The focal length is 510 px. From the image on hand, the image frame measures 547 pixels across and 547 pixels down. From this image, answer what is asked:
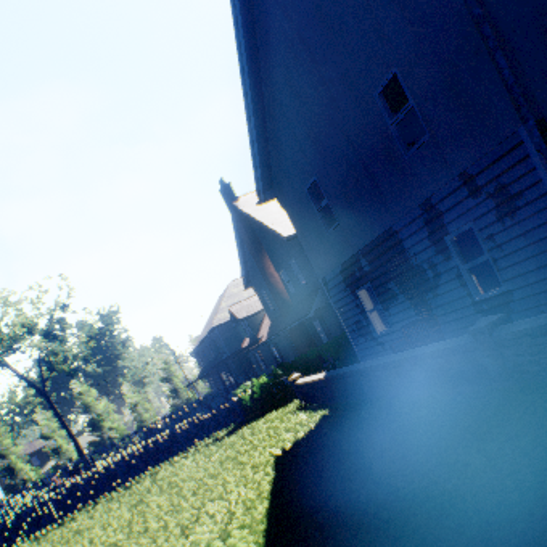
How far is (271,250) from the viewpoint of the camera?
30.9 metres

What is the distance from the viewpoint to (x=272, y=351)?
38827 millimetres

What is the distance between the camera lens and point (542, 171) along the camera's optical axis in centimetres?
835

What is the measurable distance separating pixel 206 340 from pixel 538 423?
183ft

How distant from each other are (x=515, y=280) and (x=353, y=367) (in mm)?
4297

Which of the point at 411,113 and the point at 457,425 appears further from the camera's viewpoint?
the point at 411,113

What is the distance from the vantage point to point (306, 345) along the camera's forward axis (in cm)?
3019

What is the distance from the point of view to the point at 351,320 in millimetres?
16955

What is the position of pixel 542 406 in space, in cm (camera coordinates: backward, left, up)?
(-564, -324, -159)

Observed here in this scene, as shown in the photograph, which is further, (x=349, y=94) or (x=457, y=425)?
(x=349, y=94)

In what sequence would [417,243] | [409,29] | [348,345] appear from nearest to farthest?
[409,29] < [417,243] < [348,345]

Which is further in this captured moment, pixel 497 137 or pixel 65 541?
pixel 65 541

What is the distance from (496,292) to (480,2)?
5.24 metres

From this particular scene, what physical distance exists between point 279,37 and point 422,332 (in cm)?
855

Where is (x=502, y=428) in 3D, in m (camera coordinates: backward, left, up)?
(-5.71, -2.78, -1.88)

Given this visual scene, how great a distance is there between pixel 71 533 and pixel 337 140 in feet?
43.4

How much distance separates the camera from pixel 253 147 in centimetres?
1720

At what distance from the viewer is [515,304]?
9.94 metres

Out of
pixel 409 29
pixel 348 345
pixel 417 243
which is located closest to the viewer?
pixel 409 29

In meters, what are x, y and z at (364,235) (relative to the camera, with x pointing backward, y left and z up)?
(-14.24, -2.58, 0.98)

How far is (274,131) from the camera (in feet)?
54.8

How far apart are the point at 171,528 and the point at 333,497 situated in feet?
14.2

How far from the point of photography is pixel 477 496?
13.9 ft
